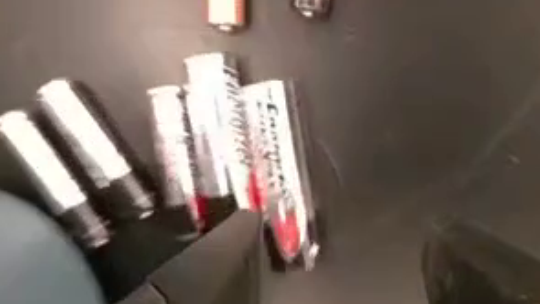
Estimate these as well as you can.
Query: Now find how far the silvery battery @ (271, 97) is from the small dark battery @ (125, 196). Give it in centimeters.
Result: 5.0 cm
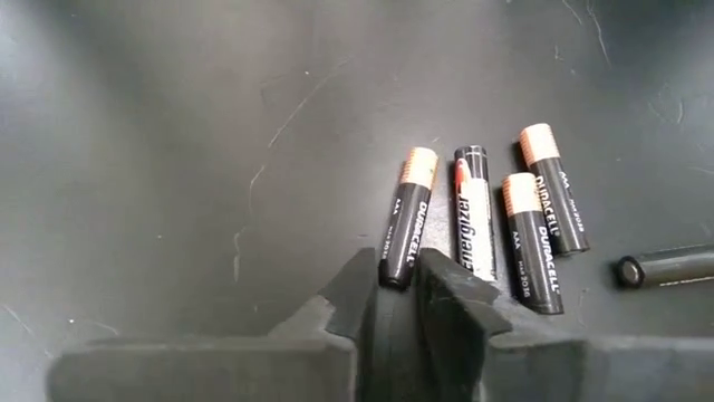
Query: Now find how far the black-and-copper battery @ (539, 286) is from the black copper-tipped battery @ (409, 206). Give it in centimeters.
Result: 4.1 cm
